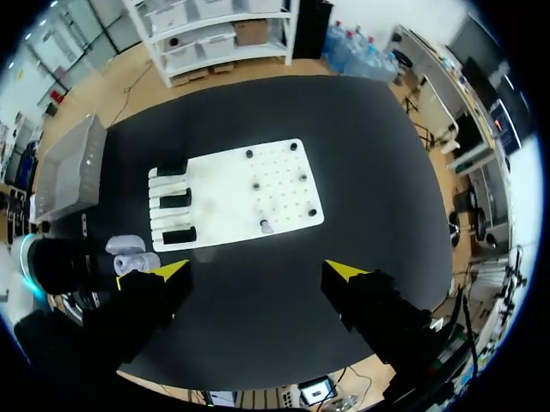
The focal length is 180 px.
Between the case near 133,255 and the spot at 153,78, how much farther out is the latter?
(A) 136.0 inches
(B) 79.7 inches
(C) 46.7 inches
-> C
Between the board near 284,177 and the spot at 294,60, how much farther out is the latter?
(A) 42.0 inches
(B) 72.4 inches
-> A
Kindly provide the distance between the board near 284,177 and the case near 133,255.
(A) 24.9 inches
(B) 9.7 inches
(C) 15.6 inches
(D) 39.8 inches
-> B
From the spot at 253,311, how far is the spot at 186,130?
(A) 39.5 inches
(B) 14.1 inches
(C) 23.6 inches
-> B
Which lies at the greater depth: the spot at 186,130 or the spot at 195,335?
(A) the spot at 186,130
(B) the spot at 195,335
-> A
In this picture, how far from the camera is the spot at 406,180?
(A) 3.5 inches
(B) 6.5 inches
(C) 1.8 inches
(D) 12.4 inches
-> D
What depth does the camera see the spot at 253,311 at?
(A) 18.9 inches
(B) 10.1 inches
(C) 5.4 inches
-> B
The spot at 157,210 is how far from the camera?
(A) 45.8 inches
(B) 11.1 inches
(C) 28.6 inches
(D) 17.9 inches
-> B
